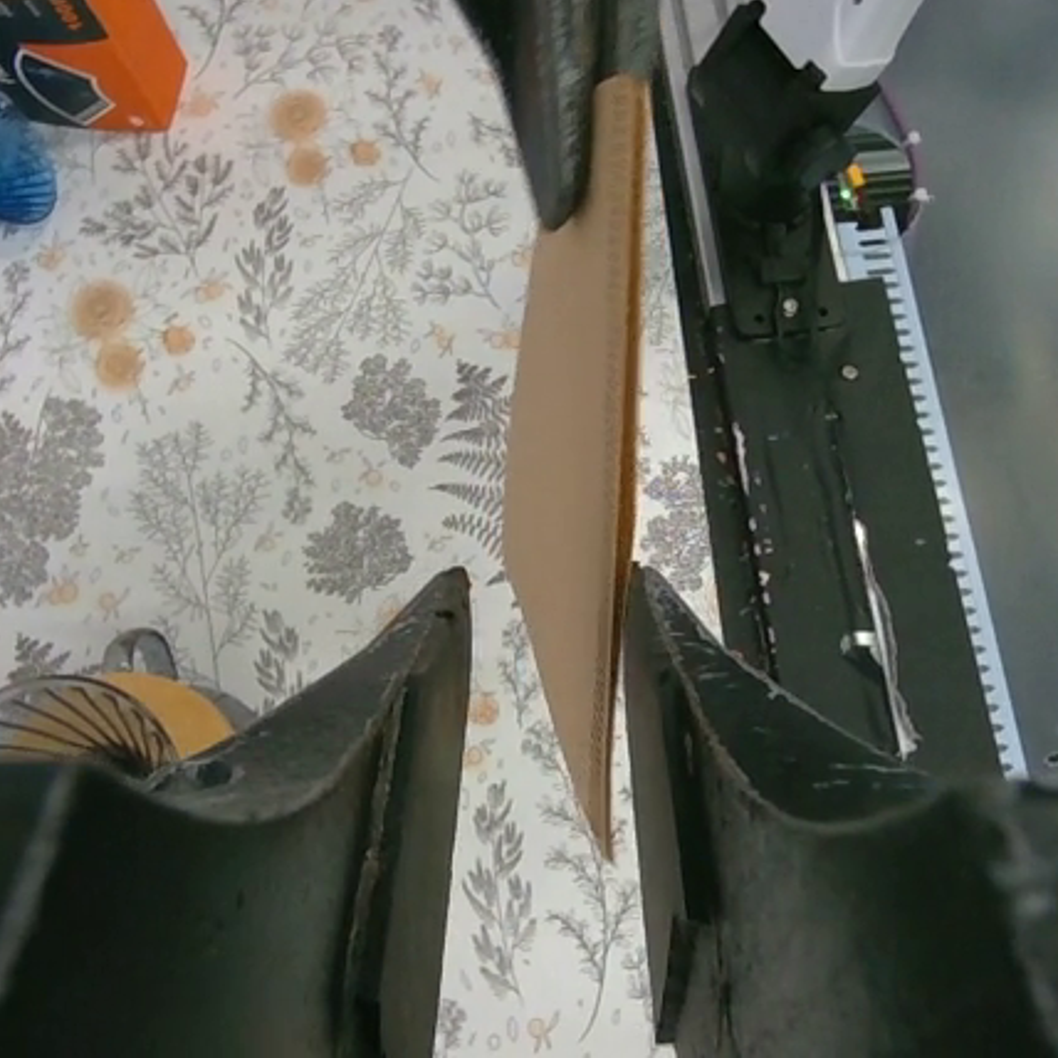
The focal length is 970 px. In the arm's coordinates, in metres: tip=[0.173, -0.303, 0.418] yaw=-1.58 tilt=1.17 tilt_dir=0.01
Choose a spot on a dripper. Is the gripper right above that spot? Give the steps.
Dripper: at (72, 720)
Where the gripper would land: (584, 721)
Gap right in the image ≈ -0.211 m
Gap up in the image ≈ -0.006 m
Image right, in the arm's axes = (cos(yaw), sin(yaw)) = (cos(-1.58), sin(-1.58)) = (-0.009, -1.000)
Image up, in the arm's axes = (-sin(yaw), cos(yaw)) = (1.000, -0.009)
Move = gap right × image right + gap up × image up = -0.211 × (-0.009, -1.000) + (-0.006) × (1.000, -0.009) = (-0.004, 0.211) m
Target = tip + move = (0.173, -0.303) + (-0.004, 0.211) = (0.169, -0.092) m
Distance to move = √((-0.004)² + 0.211²) = 0.211 m
Lined up (within 0.02 m)? 0.211 ≥ 0.02, so no
